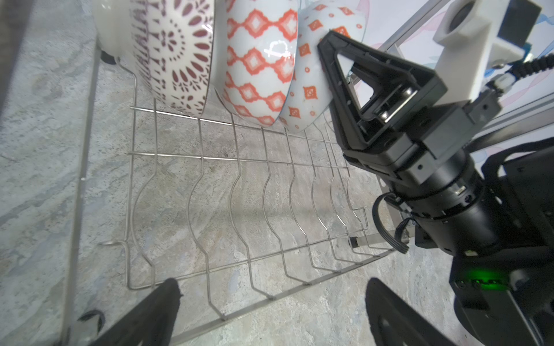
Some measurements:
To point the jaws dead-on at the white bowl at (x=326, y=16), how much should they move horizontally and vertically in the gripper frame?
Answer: right by 4.3 cm, then up by 12.4 cm
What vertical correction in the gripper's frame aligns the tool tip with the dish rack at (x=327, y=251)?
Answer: down by 12.4 cm
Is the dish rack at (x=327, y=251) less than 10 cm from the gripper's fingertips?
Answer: no
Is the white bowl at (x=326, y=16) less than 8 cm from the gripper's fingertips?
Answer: no
